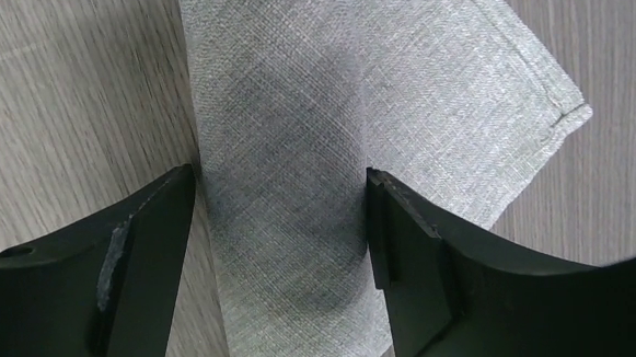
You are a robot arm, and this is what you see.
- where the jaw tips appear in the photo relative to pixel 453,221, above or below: above
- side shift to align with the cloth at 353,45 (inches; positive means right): 0.9
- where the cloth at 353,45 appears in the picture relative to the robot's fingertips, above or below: above
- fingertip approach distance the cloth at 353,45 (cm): 2.3
